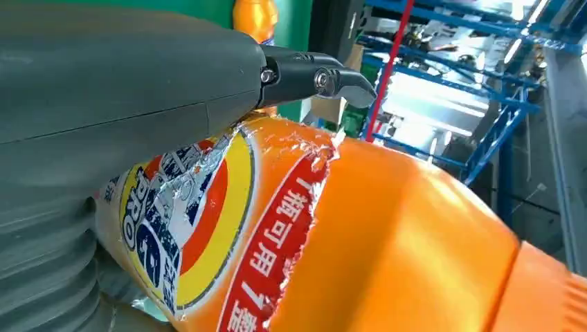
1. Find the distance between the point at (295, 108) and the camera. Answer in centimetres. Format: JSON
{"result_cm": 93.3}
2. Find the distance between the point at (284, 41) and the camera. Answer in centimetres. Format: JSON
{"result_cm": 70.9}
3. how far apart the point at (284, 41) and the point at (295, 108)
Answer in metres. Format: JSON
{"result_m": 0.254}
